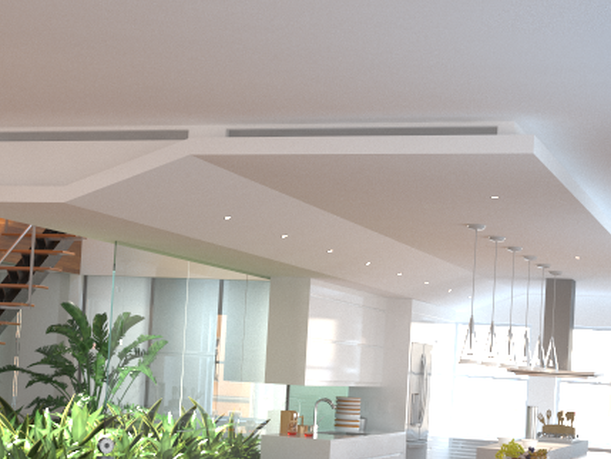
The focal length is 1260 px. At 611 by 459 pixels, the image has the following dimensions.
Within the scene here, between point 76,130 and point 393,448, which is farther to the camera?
point 393,448

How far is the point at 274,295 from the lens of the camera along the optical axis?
11613mm

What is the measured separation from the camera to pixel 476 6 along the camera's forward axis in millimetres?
4374

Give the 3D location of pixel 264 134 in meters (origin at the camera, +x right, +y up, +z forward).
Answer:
(-0.22, 0.50, 6.73)

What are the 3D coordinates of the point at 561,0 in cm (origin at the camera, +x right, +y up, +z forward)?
(85, 75, 425)

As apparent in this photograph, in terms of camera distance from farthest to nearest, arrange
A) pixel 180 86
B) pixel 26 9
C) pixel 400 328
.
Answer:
pixel 400 328 > pixel 180 86 > pixel 26 9

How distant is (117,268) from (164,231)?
0.95m

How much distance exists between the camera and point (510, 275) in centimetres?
1317

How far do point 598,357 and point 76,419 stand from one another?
840 cm

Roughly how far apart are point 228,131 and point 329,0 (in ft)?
8.04

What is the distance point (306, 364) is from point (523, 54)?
6.80 meters

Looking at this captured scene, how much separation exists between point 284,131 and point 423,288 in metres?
6.76

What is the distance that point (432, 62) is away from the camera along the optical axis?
17.0ft

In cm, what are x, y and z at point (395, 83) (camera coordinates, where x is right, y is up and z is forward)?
(39, 63, 558)

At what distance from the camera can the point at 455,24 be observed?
4.61m

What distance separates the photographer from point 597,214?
834 centimetres

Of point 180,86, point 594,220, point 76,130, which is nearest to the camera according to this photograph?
point 180,86

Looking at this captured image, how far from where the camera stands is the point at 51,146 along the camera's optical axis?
7120 mm

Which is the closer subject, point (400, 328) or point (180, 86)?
point (180, 86)

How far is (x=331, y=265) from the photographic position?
10.7 m

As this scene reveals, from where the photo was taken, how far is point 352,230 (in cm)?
952

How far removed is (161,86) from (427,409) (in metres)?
9.19

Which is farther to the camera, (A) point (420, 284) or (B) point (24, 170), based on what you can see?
(A) point (420, 284)
